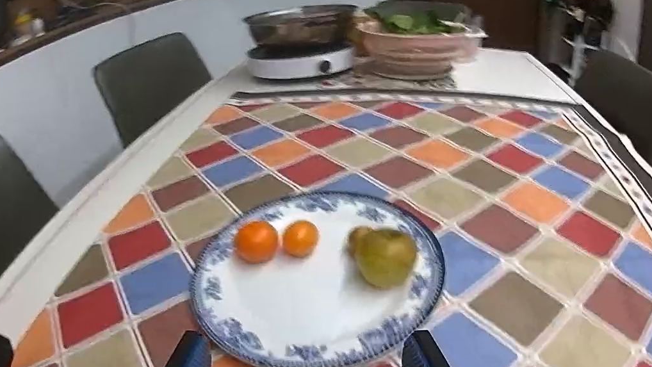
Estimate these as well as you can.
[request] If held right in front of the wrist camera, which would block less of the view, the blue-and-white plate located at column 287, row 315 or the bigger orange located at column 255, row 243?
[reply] the bigger orange
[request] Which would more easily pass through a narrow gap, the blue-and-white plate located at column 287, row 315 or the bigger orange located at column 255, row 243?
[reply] the bigger orange
